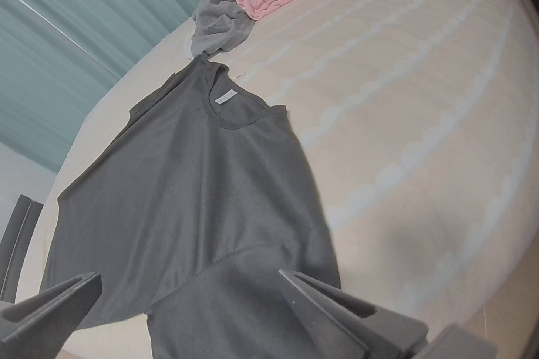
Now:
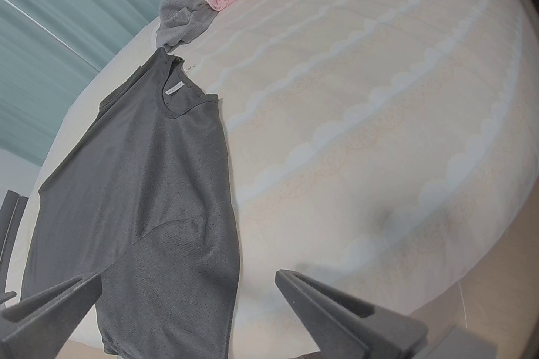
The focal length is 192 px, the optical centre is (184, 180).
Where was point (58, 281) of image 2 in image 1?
hidden
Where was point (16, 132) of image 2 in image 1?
[32, 137]
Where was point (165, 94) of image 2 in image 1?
[215, 103]
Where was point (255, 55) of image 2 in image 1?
[317, 67]
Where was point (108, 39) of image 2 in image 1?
[127, 47]
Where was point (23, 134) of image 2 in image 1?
[39, 139]
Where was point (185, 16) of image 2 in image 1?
[225, 23]
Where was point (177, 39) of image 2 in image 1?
[217, 46]
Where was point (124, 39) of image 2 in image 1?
[142, 48]
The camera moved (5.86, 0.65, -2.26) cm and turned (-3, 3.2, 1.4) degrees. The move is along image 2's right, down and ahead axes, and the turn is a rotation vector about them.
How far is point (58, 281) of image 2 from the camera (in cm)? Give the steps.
Match in image 1: hidden, so can't triangulate
Depth by eye ≈ 27.1 cm
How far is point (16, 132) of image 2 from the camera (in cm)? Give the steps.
Match in image 1: (32, 137)
Lens distortion: too large to triangulate
Depth by eye ≈ 179.4 cm
